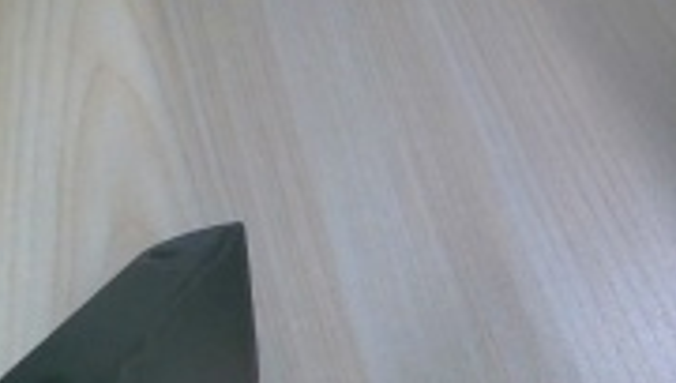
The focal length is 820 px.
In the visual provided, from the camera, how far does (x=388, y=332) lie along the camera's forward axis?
0.141m

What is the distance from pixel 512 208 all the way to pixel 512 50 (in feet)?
0.124

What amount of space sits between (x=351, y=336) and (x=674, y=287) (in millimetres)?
56

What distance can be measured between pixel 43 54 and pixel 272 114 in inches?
2.47

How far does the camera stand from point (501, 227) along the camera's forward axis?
5.73 inches

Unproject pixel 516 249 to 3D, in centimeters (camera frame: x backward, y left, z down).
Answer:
(-14.2, -3.2, 1.0)

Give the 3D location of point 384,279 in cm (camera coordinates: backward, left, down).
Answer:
(-14.7, -0.9, 1.6)

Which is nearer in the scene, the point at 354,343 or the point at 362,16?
the point at 354,343

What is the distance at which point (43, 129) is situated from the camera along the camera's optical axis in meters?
0.191

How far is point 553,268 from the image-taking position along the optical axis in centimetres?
13.8

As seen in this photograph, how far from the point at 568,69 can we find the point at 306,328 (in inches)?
2.84

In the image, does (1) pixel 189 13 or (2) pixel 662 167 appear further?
(1) pixel 189 13

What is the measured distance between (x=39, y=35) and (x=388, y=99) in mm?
90

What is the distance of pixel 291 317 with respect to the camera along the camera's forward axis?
0.148m

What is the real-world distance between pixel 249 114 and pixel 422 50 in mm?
38

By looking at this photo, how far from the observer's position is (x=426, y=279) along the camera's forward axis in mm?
144

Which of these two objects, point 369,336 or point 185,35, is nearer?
point 369,336

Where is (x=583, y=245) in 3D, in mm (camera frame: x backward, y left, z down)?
(-139, -43, 10)

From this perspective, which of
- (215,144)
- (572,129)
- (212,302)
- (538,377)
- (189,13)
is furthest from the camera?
(189,13)

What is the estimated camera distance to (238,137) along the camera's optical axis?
0.571 feet

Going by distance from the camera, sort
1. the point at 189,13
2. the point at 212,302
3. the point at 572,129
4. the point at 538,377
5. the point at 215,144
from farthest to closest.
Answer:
the point at 189,13 > the point at 215,144 > the point at 572,129 > the point at 538,377 > the point at 212,302

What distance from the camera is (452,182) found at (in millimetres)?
154

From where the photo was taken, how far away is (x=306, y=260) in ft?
0.504
